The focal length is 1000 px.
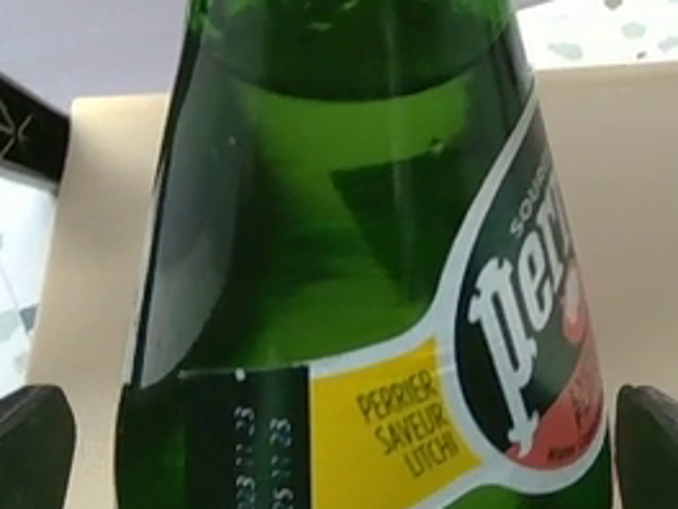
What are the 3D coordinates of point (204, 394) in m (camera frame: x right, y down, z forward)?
(-0.014, 0.015, 0.105)

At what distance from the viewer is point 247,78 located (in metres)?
0.096

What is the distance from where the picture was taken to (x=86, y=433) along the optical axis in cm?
24.3

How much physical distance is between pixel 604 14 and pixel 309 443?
374mm

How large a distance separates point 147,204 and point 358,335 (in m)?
0.217

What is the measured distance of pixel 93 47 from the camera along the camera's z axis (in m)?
0.396

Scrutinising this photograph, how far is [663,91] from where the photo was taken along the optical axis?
34.2 centimetres

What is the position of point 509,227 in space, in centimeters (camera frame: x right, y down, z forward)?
(1.8, -0.3, 10.2)

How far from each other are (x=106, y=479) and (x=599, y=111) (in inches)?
7.91

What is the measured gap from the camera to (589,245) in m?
0.286

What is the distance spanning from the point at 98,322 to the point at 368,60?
19.2cm

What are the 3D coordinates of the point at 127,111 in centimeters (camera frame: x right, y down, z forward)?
(-7.1, -4.8, 34.3)

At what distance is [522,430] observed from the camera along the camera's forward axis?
10.8 centimetres

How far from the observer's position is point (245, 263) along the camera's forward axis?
101 millimetres

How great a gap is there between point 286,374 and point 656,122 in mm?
260

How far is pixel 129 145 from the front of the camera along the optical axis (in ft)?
1.081

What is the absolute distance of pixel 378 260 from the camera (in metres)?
0.099
